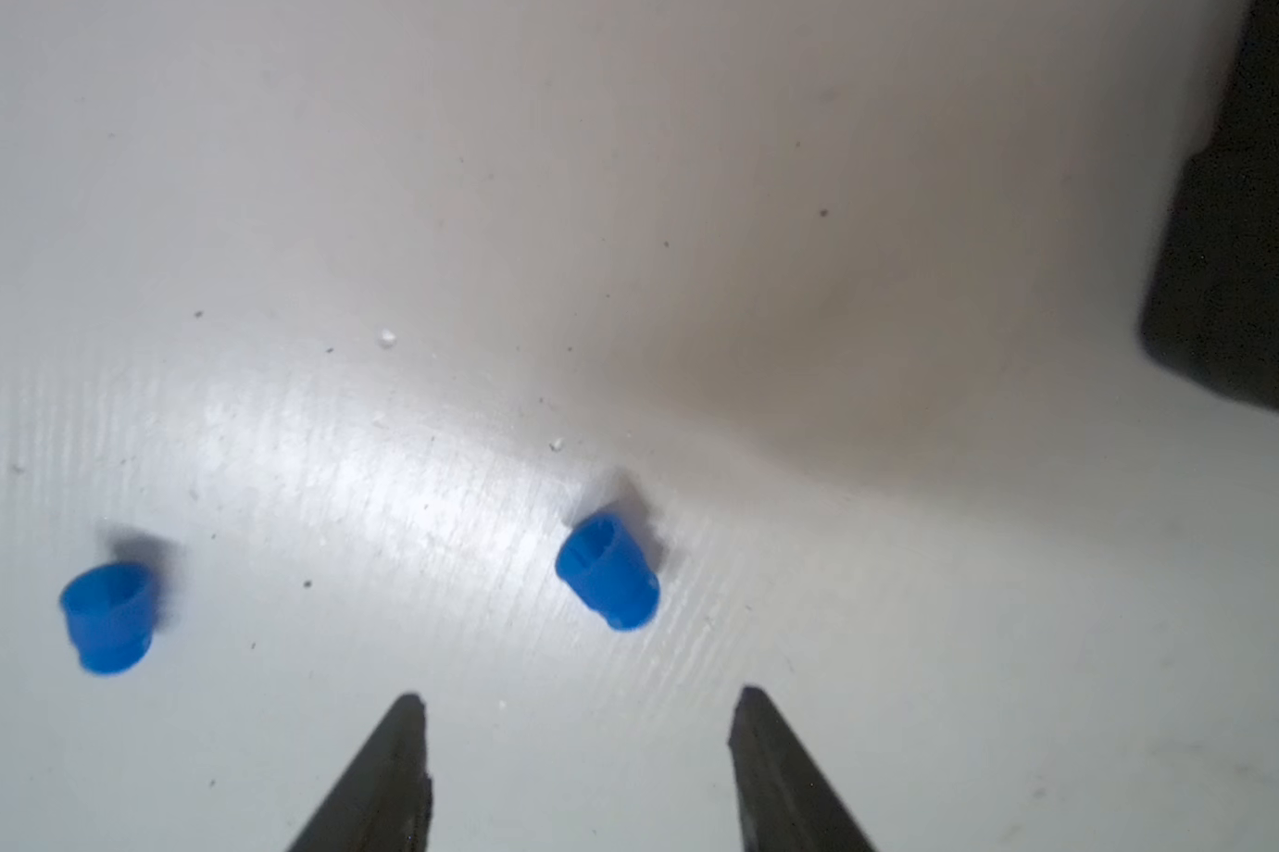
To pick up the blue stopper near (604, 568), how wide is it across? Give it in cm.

1.6

